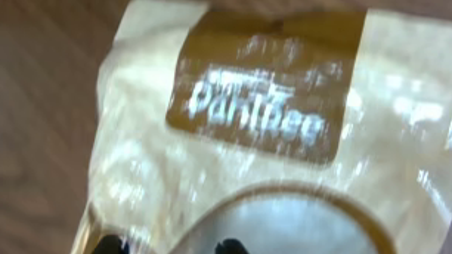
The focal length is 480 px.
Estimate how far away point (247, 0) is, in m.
0.22
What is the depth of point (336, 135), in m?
0.18
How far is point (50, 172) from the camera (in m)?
0.24
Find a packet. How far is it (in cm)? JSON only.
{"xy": [288, 132], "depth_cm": 18.6}
